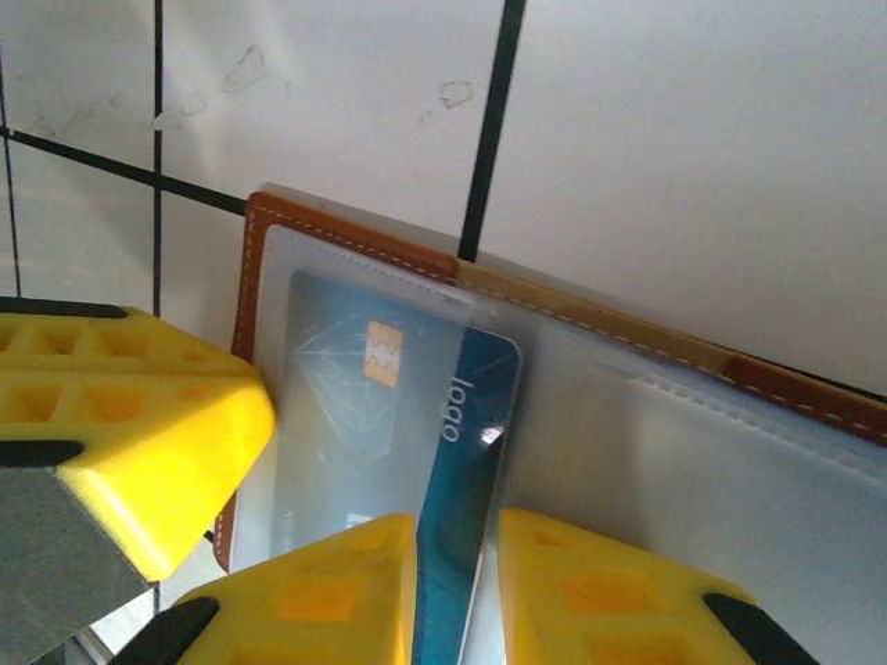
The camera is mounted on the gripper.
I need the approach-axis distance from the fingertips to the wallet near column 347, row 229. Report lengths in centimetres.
3.8 centimetres
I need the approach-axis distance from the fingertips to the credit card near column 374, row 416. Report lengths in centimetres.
1.9 centimetres
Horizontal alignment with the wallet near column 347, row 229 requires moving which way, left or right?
Left
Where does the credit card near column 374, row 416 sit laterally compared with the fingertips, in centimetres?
Left 1.5 centimetres
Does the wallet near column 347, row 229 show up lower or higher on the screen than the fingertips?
Higher
